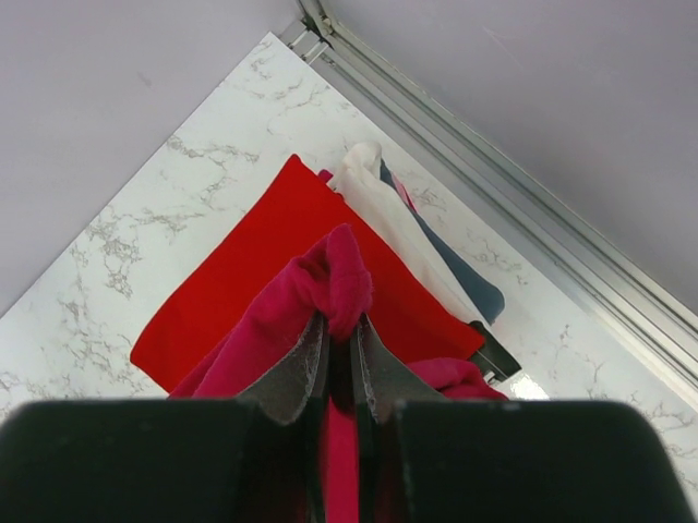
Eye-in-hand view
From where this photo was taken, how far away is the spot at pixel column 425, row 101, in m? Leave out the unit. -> 0.500
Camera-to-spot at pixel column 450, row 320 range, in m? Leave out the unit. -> 0.307
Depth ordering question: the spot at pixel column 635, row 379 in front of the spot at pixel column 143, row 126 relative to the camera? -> Yep.
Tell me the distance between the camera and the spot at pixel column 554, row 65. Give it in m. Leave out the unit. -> 0.281
